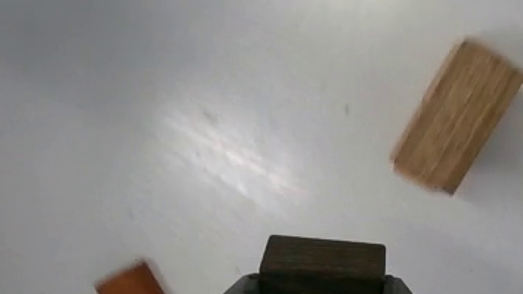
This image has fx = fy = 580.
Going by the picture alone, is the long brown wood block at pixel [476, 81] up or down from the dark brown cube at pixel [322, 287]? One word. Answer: Up
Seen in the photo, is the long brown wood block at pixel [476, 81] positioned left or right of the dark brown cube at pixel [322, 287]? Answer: Right
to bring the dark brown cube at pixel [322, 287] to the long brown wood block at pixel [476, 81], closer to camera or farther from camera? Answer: Farther
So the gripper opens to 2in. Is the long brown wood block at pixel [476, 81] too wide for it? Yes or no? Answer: No
